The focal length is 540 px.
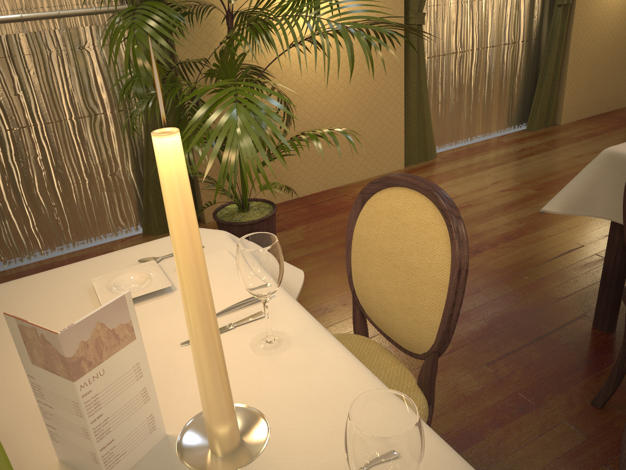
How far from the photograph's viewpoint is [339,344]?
42.2 inches

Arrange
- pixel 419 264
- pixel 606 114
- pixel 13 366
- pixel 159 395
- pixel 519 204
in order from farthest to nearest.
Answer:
pixel 606 114, pixel 519 204, pixel 419 264, pixel 13 366, pixel 159 395

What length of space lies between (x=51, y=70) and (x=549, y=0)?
13.3 feet

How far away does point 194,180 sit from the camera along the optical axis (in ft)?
11.5

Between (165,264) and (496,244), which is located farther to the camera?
(496,244)

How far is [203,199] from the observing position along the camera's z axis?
350cm

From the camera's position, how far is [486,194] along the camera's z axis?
144 inches

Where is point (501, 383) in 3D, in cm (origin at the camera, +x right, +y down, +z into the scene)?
(70, 55, 201)

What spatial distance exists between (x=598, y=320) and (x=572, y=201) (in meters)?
0.54

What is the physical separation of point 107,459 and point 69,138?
2.77 m

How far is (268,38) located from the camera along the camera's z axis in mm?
2961

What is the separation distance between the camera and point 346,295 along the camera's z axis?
2634 millimetres

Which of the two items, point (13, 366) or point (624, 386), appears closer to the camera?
point (13, 366)

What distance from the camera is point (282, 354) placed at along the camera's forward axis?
1.04 m

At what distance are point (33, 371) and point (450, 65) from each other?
422cm

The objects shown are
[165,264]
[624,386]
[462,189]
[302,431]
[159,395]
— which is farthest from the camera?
[462,189]

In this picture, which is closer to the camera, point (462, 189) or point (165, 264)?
point (165, 264)

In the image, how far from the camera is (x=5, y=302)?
130 cm

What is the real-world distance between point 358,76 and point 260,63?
0.76 meters

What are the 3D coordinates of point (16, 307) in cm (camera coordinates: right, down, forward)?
(-70, 17, 128)

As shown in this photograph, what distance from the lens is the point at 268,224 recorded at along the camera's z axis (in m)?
2.88

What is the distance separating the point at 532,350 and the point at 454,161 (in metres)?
2.42

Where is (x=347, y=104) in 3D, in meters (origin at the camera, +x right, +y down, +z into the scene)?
(0.24, -0.92, 3.80)
